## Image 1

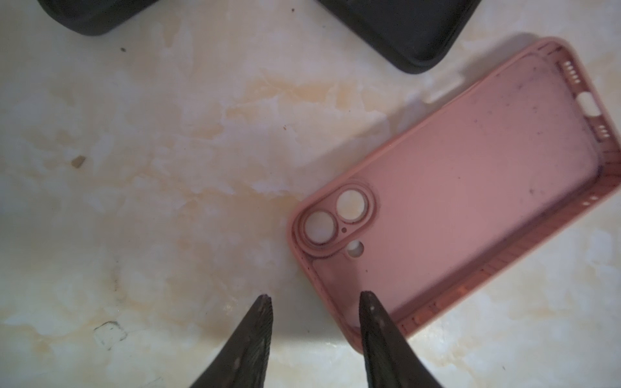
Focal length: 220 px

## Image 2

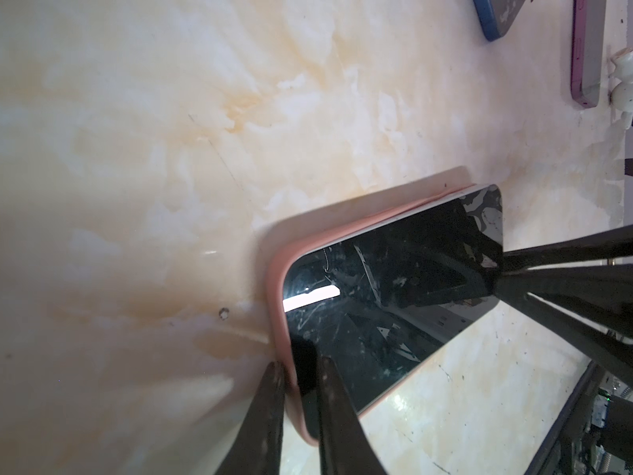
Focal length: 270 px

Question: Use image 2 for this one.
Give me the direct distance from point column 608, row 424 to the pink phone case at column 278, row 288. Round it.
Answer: 0.46 m.

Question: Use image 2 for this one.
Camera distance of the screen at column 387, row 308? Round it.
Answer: 0.12 m.

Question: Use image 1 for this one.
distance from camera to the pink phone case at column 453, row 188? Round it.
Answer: 0.11 m.

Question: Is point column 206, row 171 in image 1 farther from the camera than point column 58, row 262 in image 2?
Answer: Yes.

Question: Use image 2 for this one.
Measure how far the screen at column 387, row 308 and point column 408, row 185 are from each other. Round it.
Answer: 0.06 m.

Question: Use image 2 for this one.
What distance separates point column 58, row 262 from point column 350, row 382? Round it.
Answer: 0.10 m.

